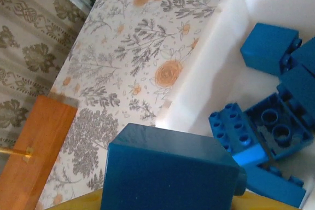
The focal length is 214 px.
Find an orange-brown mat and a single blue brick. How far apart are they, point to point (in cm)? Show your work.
Orange-brown mat: pixel (33, 150), depth ≈ 37.2 cm
Single blue brick: pixel (167, 190), depth ≈ 6.3 cm
Offset in the image plane ≈ 23.2 cm
Depth offset = 37.2 - 6.3 = 30.9 cm
Total distance = sqrt(offset in the image plane^2 + depth offset^2) = sqrt(23.2^2 + 30.9^2) = 38.6 cm
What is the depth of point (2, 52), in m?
0.430
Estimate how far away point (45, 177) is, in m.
0.349
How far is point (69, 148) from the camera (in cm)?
34.6
